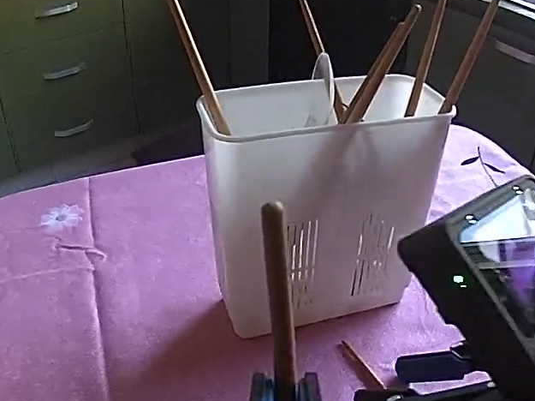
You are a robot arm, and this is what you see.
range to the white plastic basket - 30.1 cm
